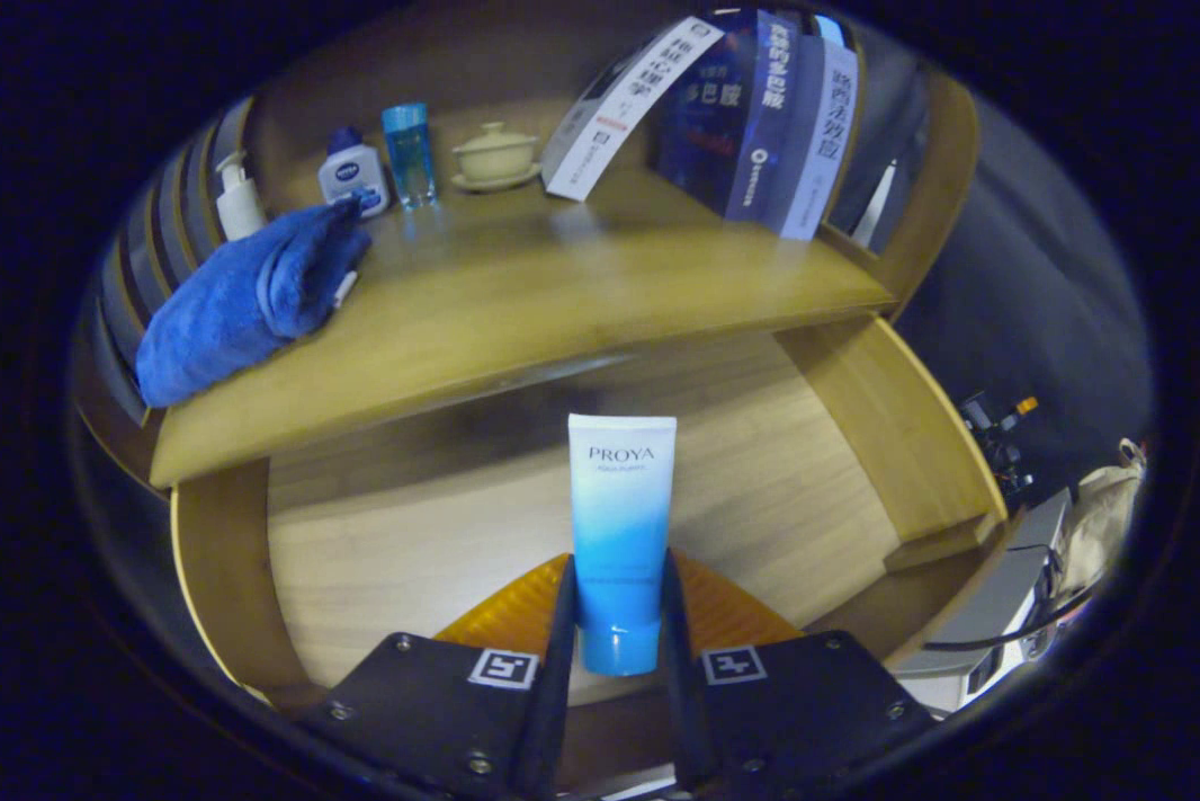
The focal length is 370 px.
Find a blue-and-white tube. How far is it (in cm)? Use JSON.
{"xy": [621, 530], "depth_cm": 12.2}
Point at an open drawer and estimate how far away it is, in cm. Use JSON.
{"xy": [749, 473], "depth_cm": 24.2}
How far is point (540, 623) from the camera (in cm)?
8.7
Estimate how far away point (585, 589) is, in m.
0.120
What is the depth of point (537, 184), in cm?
26.9
